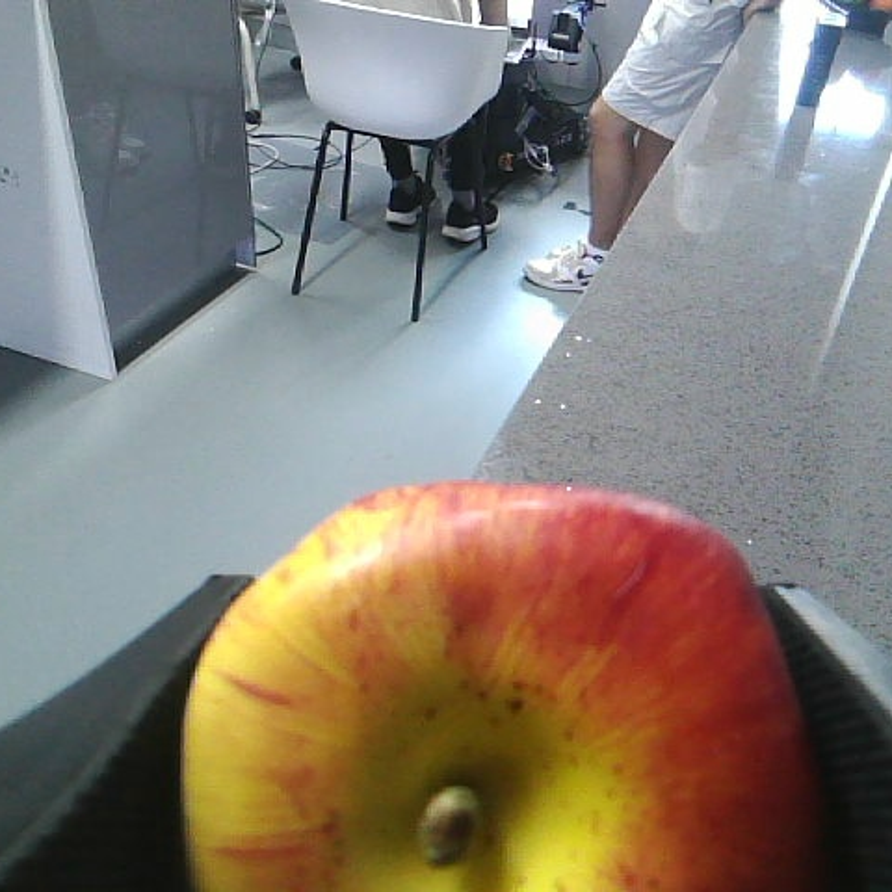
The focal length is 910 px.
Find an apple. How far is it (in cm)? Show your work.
Pixel: (489, 686)
Opposite edges: (192, 686), (792, 686)
Size in the image = 792 - 192 = 600 px
Physical size ≈ 6.2 cm
Distance = focal length * physical size / size in the image = 910 * 6.2 / 600 = 9.4 cm
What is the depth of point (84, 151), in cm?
192.5
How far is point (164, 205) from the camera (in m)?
2.24
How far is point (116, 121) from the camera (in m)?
1.99
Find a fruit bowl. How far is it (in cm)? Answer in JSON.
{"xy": [60, 803], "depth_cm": 7.1}
